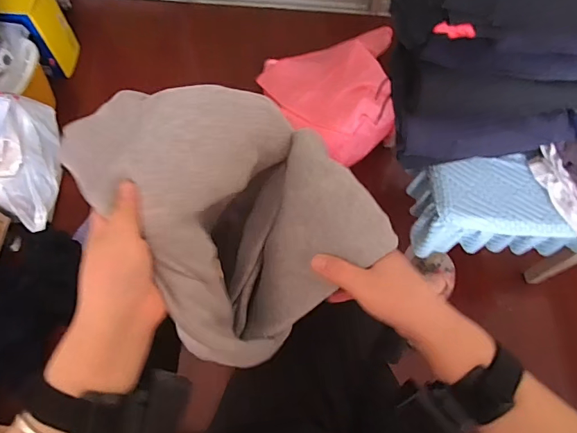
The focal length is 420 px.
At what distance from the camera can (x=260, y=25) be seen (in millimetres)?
1617

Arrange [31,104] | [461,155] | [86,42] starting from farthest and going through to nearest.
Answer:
[86,42] → [31,104] → [461,155]

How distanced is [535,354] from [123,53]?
2.308 metres

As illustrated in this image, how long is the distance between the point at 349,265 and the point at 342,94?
954mm

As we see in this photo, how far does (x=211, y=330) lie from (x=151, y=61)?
141.7 centimetres

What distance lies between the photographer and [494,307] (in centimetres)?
140.0

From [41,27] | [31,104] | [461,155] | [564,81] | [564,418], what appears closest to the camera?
[564,418]

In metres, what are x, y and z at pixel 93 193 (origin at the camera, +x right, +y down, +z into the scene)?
(-0.152, -0.018, 0.332)

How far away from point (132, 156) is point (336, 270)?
0.190 meters

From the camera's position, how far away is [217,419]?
51.1 centimetres

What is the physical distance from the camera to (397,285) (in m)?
0.354

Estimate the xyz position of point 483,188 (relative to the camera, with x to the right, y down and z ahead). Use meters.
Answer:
(0.369, -0.053, 0.806)

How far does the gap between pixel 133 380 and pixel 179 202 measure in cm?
13.6

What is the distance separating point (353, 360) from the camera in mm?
511

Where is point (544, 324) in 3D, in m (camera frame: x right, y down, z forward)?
(1.219, 0.513, 2.018)

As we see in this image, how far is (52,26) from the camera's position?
1323mm

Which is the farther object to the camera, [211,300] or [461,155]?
[461,155]

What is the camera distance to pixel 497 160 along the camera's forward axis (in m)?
0.833

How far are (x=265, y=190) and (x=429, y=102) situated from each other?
377 millimetres

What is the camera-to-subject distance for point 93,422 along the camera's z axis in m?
0.282

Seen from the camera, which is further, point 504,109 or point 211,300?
point 504,109

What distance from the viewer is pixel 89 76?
1455mm

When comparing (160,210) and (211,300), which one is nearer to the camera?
(160,210)
